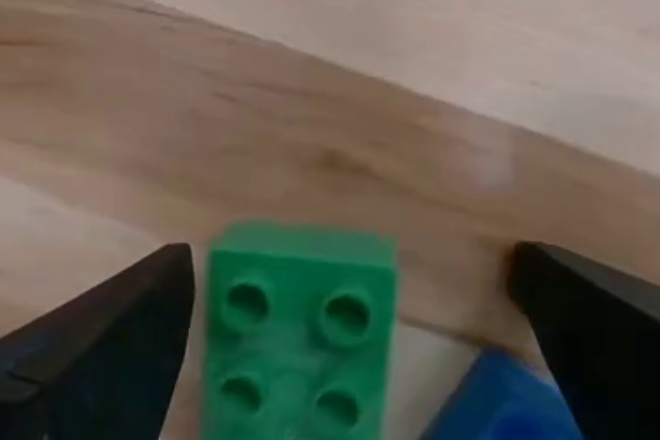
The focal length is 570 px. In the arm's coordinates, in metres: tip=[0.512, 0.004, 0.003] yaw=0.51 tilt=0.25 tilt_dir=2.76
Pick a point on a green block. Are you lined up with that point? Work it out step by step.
Green block: at (299, 353)
Going straight down, the gripper lands at: (366, 264)
Offset right in the image ≈ -0.011 m
Offset up in the image ≈ -0.011 m
Image right, in the arm's axes = (cos(yaw), sin(yaw)) = (cos(0.51), sin(0.51)) = (0.873, 0.488)
Image up, in the arm's axes = (-sin(yaw), cos(yaw)) = (-0.488, 0.873)
Move = offset right * image right + offset up * image up = -0.011 * (0.873, 0.488) + (-0.011) * (-0.488, 0.873) = (-0.004, -0.015) m
New position = tip + move = (0.512, 0.004) + (-0.004, -0.015) = (0.508, -0.011) m
Distance to move = sqrt((-0.004)^2 + (-0.015)^2) = 0.016 m
Lined up (within 0.02 m)? 0.016 < 0.02, so yes
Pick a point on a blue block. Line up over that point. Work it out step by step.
Blue block: at (503, 435)
Going straight down, the gripper lands at: (366, 264)
Offset right in the image ≈ 0.026 m
Offset up in the image ≈ -0.028 m
Image right, in the arm's axes = (cos(yaw), sin(yaw)) = (cos(0.51), sin(0.51)) = (0.873, 0.488)
Image up, in the arm's axes = (-sin(yaw), cos(yaw)) = (-0.488, 0.873)
Move = offset right * image right + offset up * image up = 0.026 * (0.873, 0.488) + (-0.028) * (-0.488, 0.873) = (0.036, -0.012) m
New position = tip + move = (0.512, 0.004) + (0.036, -0.012) = (0.548, -0.008) m
Distance to move = sqrt(0.036^2 + (-0.012)^2) = 0.038 m
Lined up to begin with (within 0.02 m)? 0.038 >= 0.02, so no
